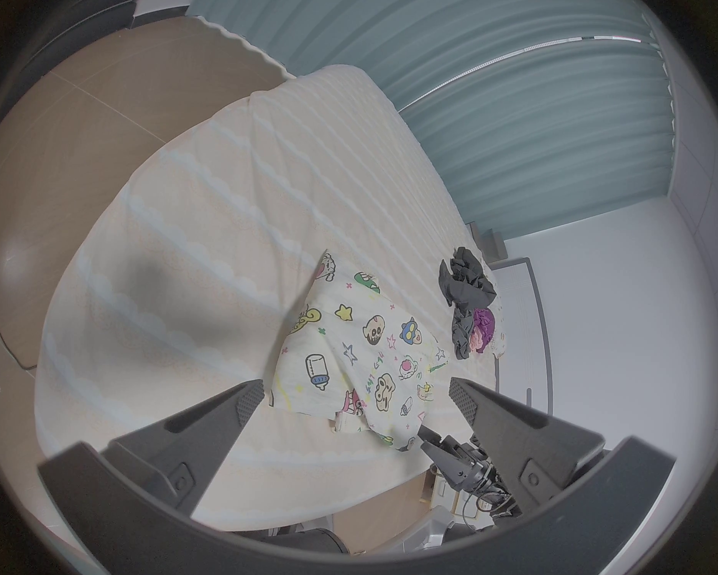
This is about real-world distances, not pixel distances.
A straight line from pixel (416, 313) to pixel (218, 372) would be 0.406 metres long.
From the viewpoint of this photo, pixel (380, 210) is 0.427 metres away.
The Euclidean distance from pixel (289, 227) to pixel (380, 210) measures 0.249 metres.
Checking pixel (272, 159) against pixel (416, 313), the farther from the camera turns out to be pixel (416, 313).
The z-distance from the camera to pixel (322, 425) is 0.209 metres.
